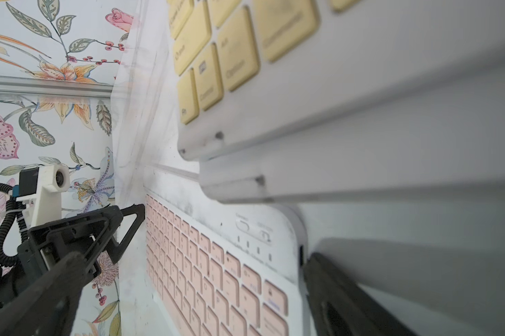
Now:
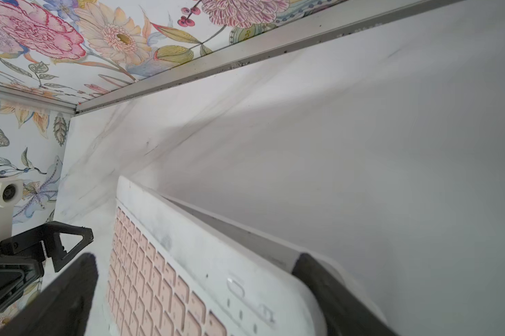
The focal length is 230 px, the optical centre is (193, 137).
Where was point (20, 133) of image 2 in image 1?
[63, 128]
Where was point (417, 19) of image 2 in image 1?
out of view
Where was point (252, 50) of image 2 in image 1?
out of view
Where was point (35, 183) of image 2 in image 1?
[90, 181]
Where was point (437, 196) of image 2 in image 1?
out of view
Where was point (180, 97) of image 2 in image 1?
out of view
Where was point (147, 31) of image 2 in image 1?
out of view
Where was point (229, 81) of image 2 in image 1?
out of view
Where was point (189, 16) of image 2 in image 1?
out of view
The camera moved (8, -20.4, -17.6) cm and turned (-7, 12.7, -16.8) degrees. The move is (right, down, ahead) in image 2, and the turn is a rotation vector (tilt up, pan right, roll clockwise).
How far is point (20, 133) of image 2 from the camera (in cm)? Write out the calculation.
Same point in image 1: (63, 128)
Lens distortion: small
With the camera's turn undone = (63, 128) rotated by (7, -12.7, 16.8) degrees = (-4, 42)
Shift in y = 42 - 133 = -91 px
Pixels from centre = 42 - 137 = -95 px
Depth = (focal length × move down - pixels from centre × move ahead) / shift = (230 × (-20.4) - (-95) × (-17.6)) / (-91) = (-4692 - 1672) / (-91) = -6364 / (-91) = 69.9 cm
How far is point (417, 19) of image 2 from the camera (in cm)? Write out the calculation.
Same point in image 1: out of view, so can't triangulate
Estimated depth ≈ 14.2 cm
